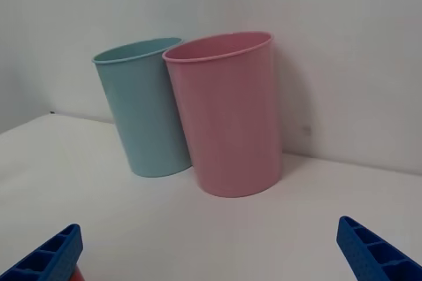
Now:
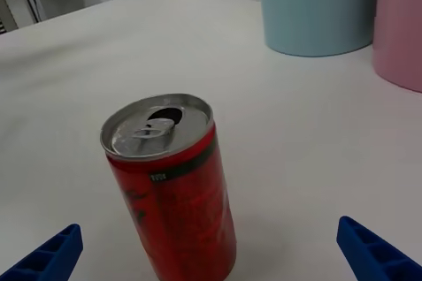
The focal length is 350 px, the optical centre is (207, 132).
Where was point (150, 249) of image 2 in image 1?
out of view
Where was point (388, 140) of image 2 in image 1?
[196, 235]
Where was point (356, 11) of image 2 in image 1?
[182, 146]
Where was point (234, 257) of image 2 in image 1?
out of view
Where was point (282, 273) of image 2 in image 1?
out of view
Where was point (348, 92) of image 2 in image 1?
[179, 203]
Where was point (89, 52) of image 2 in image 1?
out of view
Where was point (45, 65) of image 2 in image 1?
out of view
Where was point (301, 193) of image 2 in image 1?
[143, 280]
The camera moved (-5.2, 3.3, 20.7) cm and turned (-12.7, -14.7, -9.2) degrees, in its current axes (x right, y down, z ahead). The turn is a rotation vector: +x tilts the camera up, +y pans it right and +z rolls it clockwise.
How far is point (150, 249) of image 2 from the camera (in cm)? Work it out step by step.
Match in image 1: out of view, so can't triangulate
Depth ~ 18.0 cm
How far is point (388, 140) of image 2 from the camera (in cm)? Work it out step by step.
Match in image 1: (196, 235)
Lens distortion: small
Corrected for the turn = (196, 235) rotated by (12.7, 14.7, 9.2) degrees = (276, 160)
Shift in x = 276 - 388 = -112 px
Pixels from centre = 276 - 207 = 69 px
Depth = (focal length * move right - pixels from centre * move ahead) / shift = (350 * (-5.2) - 69 * 20.7) / (-112) = (-1820 - 1428.3) / (-112) = -3248.3 / (-112) = 29.0 cm
